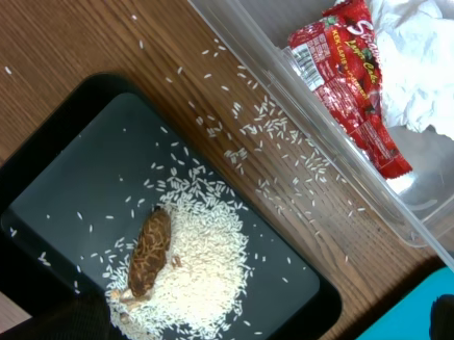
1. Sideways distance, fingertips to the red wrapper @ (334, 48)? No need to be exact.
0.05 m right
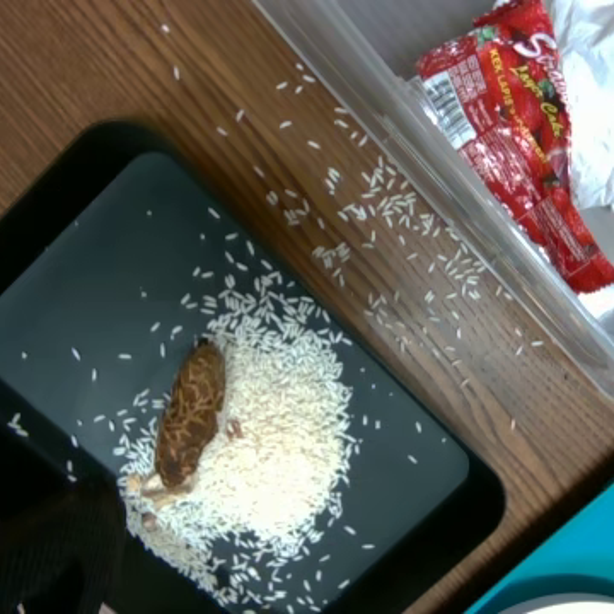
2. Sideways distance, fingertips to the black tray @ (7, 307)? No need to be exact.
0.20 m left
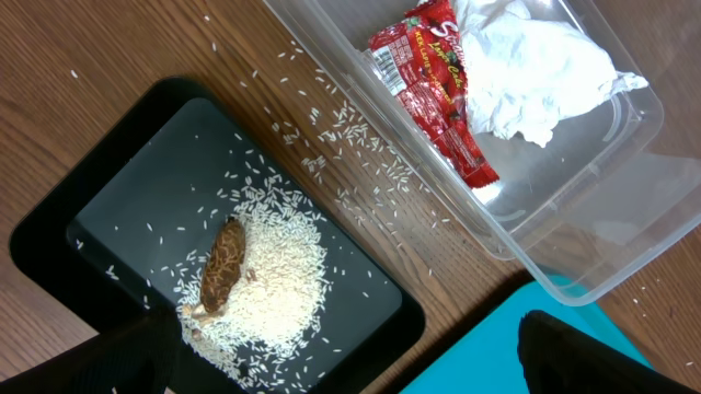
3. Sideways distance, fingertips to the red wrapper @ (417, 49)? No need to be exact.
0.05 m right
